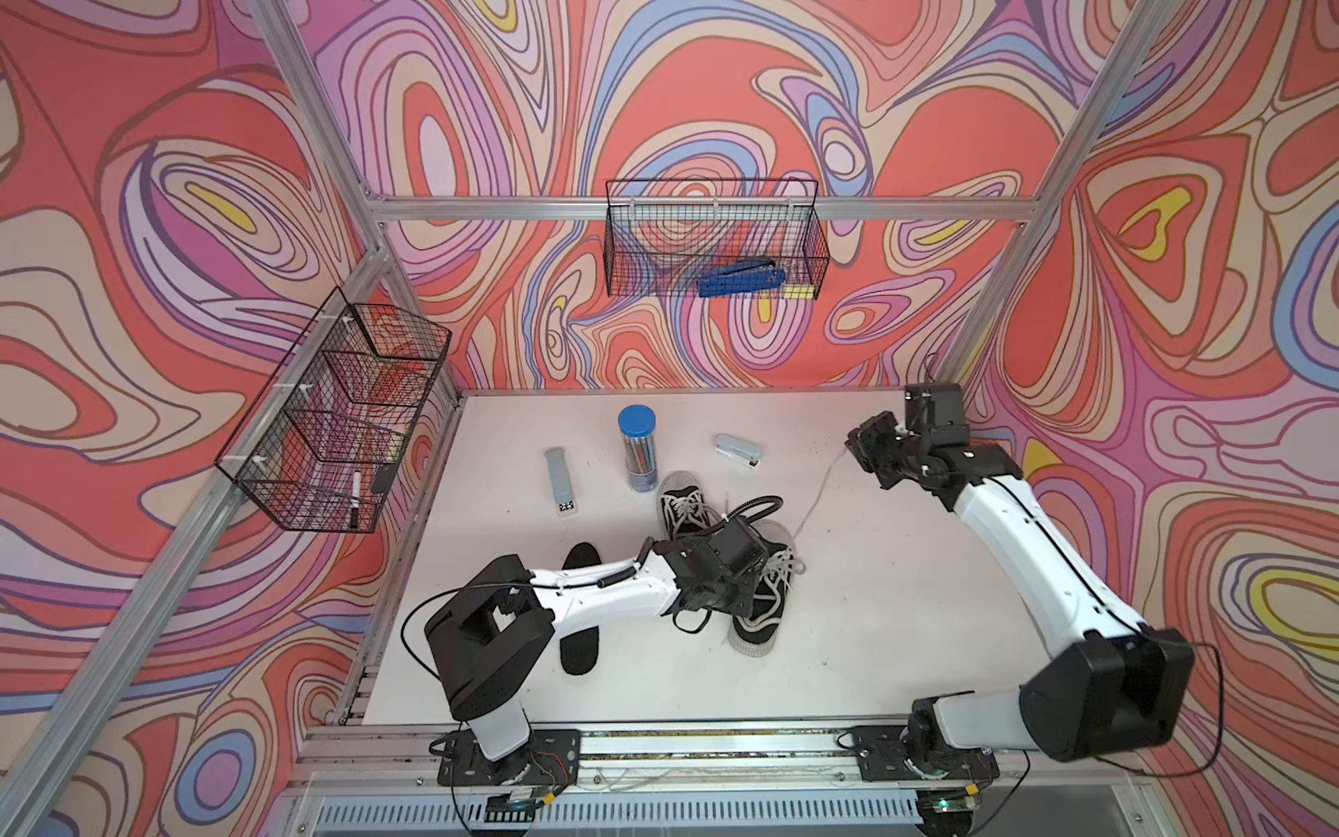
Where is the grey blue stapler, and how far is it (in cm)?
(745, 453), 106.4 cm
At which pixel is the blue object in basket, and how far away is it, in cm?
(765, 275), 88.2 cm
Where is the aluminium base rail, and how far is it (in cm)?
(685, 775), 74.0 cm
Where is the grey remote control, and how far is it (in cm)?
(563, 488), 97.6 cm
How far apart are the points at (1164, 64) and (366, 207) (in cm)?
122.1
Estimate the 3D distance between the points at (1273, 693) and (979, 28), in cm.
92.2
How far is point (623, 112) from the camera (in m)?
0.82
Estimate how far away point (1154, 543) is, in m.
0.70
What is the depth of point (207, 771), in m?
0.60
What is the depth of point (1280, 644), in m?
0.56
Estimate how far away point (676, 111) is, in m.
0.82
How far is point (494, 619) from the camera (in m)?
0.50
